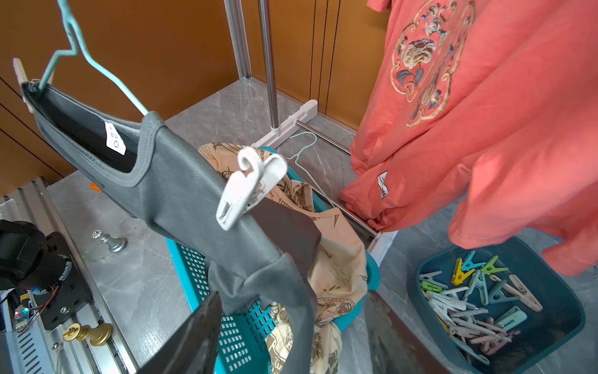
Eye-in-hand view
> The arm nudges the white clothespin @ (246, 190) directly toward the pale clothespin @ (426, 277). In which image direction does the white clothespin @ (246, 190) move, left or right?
right
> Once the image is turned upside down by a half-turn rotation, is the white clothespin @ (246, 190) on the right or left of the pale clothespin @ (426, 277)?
right
